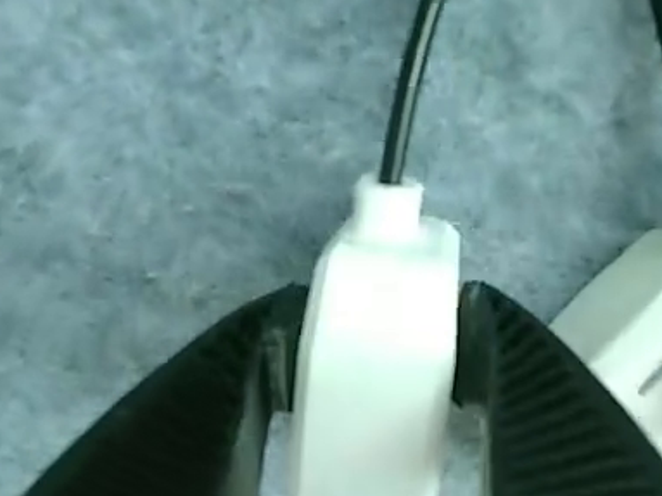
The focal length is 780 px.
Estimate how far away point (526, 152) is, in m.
0.130
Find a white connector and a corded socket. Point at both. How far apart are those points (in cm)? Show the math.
White connector: pixel (379, 341), depth: about 10.9 cm
Corded socket: pixel (631, 324), depth: about 12.3 cm
Gap in the image plane: about 4.0 cm
Depth gap = 12.3 - 10.9 = 1.4 cm
Straight-line distance = sqrt(gap in the image plane^2 + depth gap^2) = sqrt(4.0^2 + 1.4^2) = 4.2 cm
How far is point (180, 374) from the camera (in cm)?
10.3
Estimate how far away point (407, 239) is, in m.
0.115
